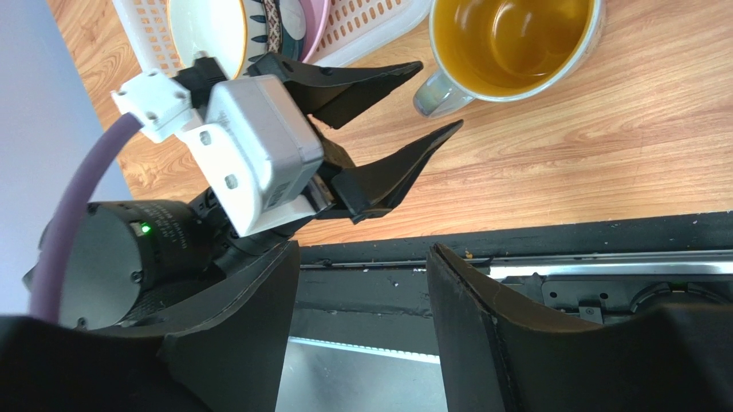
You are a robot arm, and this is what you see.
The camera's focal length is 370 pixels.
how far away is pixel (x=125, y=254) from the camera in this shot
1. 9.2 cm 2. 27.0 cm 3. 15.7 cm
3
how far away is pixel (x=559, y=284) from the camera in this shot
1. 34.1 cm 2. 53.4 cm
1
how far away is pixel (x=70, y=297) from the camera in this shot
1. 9.7 cm 2. 16.2 cm
2
how far away is pixel (x=323, y=139) from the camera in this shot
1. 11.7 cm 2. 22.5 cm
2
how far away is pixel (x=562, y=316) from the camera in this shot
1. 3.7 cm 2. 7.3 cm
2
how far away is pixel (x=54, y=130) from the camera in this shot
1. 45.5 cm 2. 70.2 cm
2
